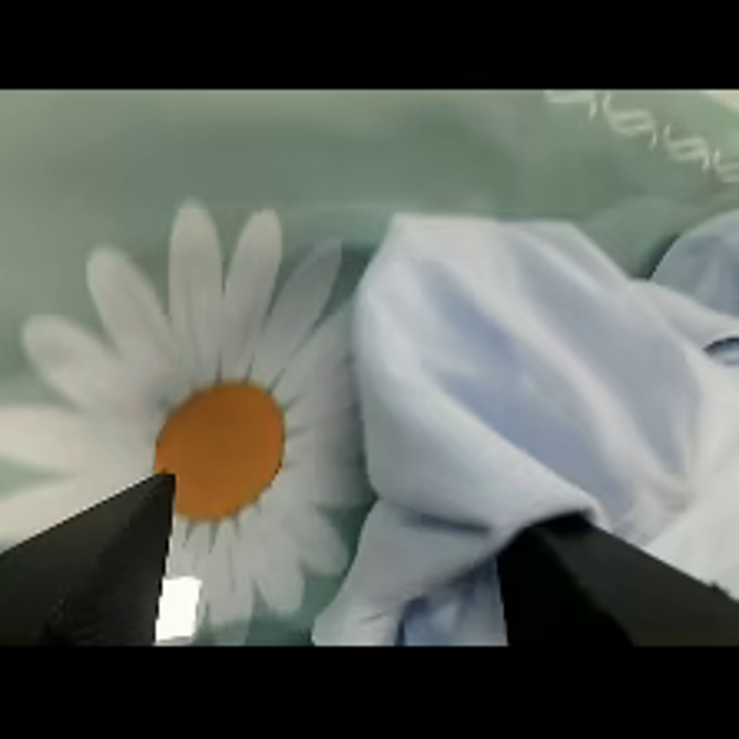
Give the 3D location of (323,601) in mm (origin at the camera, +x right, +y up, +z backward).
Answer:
(-15, -73, -249)

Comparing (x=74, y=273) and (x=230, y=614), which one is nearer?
(x=74, y=273)

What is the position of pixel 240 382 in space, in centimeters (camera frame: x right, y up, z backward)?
(-3.4, -0.3, -20.7)

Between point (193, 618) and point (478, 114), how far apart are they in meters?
0.163

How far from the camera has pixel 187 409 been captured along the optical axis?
0.199m

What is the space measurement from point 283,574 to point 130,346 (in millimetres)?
89

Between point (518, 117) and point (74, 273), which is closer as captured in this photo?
point (74, 273)

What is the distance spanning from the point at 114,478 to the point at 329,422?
64mm

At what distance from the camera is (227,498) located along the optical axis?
215 mm

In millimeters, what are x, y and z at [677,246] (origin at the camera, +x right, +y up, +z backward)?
(114, 46, -300)

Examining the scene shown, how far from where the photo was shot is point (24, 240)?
0.164 meters

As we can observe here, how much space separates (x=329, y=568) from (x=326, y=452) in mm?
40

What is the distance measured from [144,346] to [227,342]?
22mm

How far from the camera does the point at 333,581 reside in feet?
0.817

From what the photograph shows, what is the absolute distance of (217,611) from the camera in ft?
0.736

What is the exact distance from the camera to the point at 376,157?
0.211 metres

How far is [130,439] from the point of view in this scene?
7.57 inches

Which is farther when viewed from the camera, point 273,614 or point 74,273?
point 273,614

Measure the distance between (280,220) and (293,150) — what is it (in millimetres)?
17

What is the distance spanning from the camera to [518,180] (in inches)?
9.66

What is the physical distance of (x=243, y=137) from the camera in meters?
0.186
